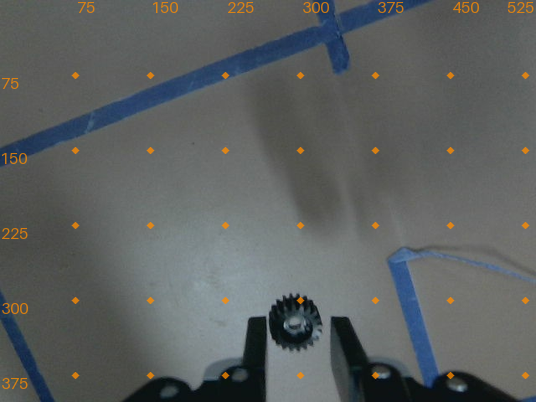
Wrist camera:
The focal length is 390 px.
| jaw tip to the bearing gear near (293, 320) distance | 0.02 m |
